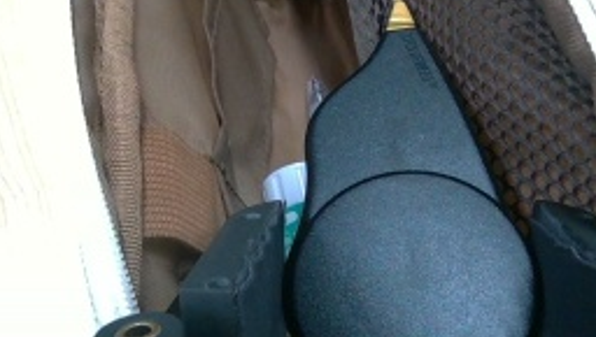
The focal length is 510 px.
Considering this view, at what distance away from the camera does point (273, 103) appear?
20.1 cm

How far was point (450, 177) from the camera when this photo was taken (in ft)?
0.296

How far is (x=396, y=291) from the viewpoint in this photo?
7.9cm

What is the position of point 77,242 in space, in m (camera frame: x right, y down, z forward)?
(-0.079, 0.028, 0.194)

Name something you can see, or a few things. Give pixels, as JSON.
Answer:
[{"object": "open pouch", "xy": [527, 82]}]

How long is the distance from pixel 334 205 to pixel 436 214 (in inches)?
0.71

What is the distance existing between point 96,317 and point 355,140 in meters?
0.124

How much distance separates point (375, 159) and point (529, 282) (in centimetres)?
3.6

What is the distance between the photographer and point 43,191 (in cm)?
20.8

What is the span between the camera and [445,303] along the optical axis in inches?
3.03

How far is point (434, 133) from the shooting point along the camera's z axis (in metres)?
0.099

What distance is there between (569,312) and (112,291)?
0.506 ft

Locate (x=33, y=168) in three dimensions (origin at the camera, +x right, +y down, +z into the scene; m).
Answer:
(-0.103, 0.001, 0.215)

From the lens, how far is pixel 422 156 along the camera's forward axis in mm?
96

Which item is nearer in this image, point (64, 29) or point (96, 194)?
point (96, 194)

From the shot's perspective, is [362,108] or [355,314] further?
[362,108]

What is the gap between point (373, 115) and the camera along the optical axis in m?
0.104
